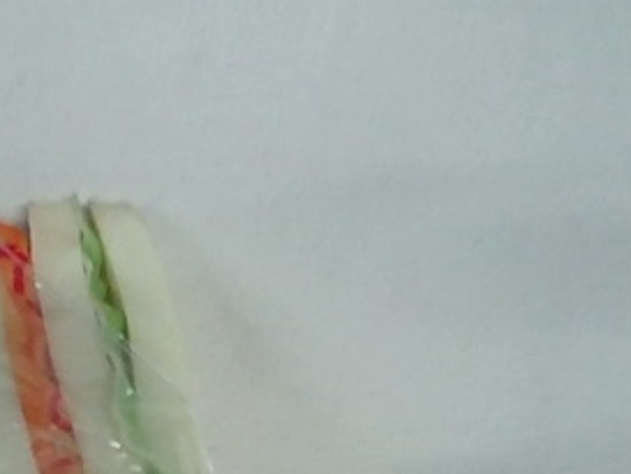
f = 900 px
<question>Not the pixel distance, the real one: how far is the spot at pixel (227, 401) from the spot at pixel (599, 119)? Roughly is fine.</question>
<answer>It comes to 134 mm.</answer>
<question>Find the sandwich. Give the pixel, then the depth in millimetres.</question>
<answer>(75, 387), 166 mm</answer>
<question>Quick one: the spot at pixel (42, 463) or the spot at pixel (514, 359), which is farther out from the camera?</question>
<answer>The spot at pixel (514, 359).</answer>
